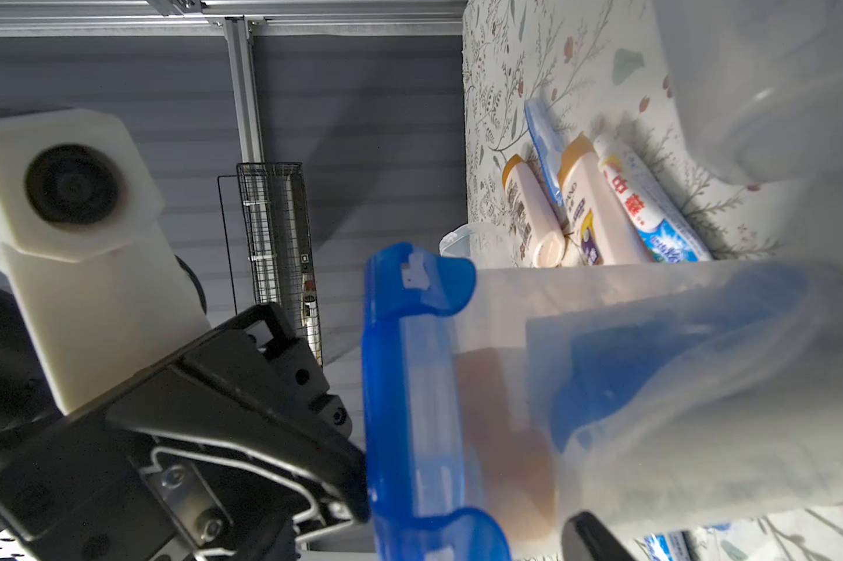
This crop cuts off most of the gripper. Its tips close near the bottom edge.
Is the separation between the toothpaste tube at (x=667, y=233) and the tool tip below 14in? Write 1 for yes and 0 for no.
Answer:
1
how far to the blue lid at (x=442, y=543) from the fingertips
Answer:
Looks like 0.018m.
